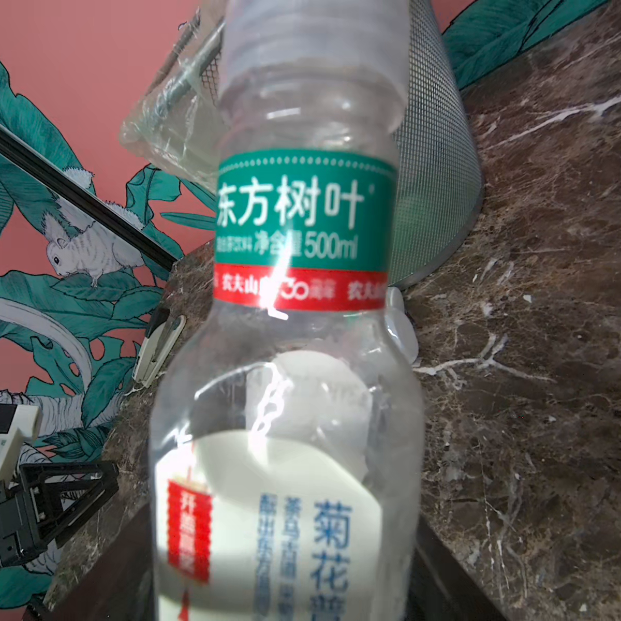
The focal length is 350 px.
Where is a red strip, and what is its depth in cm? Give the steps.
Position in the image: (312, 290)
Edges: (214, 284), (385, 294)
Size in the image = √((385 − 214)² + (294 − 284)²) = 171 px
Real size ≈ 3.5 cm
Distance = focal length × real size / size in the image = 350 × 3.5 / 171 = 7.2 cm
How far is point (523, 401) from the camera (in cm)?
26.1
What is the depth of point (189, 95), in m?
0.213
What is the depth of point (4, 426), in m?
0.351
